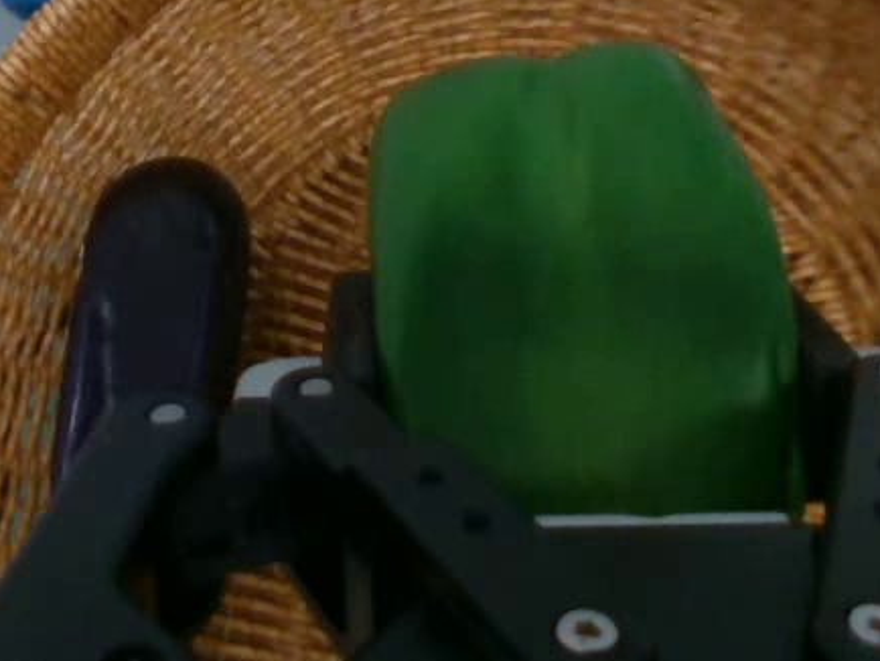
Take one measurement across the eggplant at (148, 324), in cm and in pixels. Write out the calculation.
Actual size ≈ 3.8 cm
Opposite edges: (72, 315), (239, 335)
Apparent size = √((239 − 72)² + (335 − 315)²) = 168 px
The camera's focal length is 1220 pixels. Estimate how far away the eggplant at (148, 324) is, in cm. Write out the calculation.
Distance from the camera = focal length × actual size ÷ apparent size = 1220 × 3.8 ÷ 168 = 27.6 cm
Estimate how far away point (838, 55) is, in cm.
26.5
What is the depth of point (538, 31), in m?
0.30
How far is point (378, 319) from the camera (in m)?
0.17
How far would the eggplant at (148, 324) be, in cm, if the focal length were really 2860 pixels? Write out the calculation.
Distance from the camera = focal length × actual size ÷ apparent size = 2860 × 3.8 ÷ 168 = 64.7 cm
